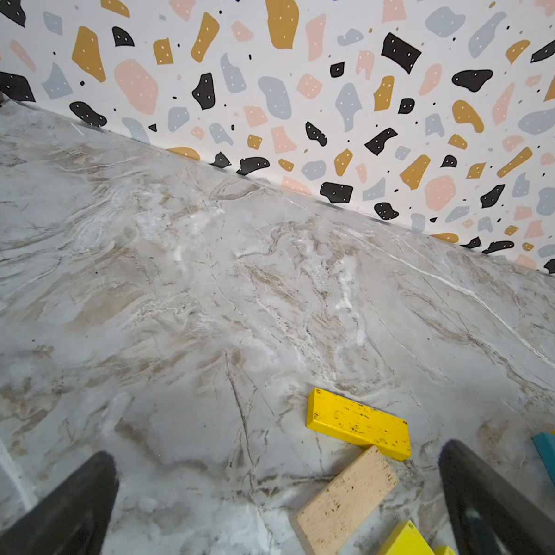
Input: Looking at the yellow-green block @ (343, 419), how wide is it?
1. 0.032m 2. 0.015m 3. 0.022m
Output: 1.
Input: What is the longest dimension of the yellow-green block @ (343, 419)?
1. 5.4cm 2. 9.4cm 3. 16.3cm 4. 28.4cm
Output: 2.
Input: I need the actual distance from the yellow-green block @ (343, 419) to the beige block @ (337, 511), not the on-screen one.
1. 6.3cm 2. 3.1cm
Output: 1.
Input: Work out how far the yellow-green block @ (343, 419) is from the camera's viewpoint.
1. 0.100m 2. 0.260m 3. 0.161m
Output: 2.
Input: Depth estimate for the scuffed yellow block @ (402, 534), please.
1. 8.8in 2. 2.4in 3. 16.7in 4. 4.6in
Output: 1.
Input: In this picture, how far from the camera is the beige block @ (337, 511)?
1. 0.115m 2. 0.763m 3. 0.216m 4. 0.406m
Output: 3.
